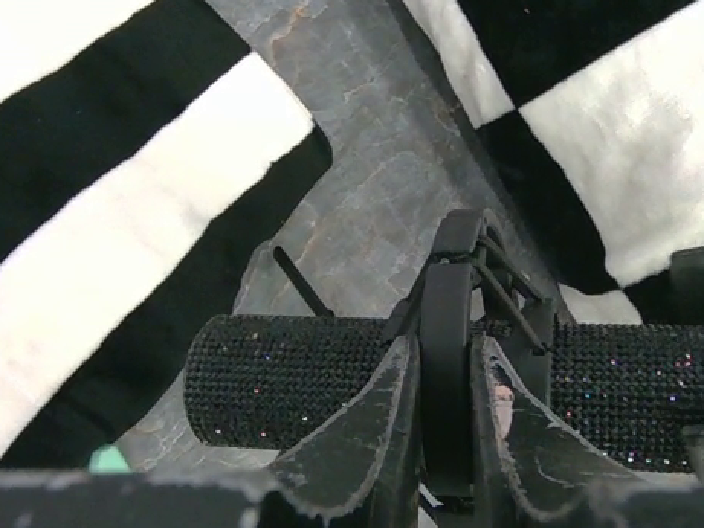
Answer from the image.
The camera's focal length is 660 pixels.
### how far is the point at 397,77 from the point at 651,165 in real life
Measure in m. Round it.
0.21

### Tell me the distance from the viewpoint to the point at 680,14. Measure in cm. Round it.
34

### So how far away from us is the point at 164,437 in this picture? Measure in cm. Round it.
37

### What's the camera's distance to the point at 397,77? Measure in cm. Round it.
50

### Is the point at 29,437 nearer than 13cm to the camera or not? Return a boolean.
false

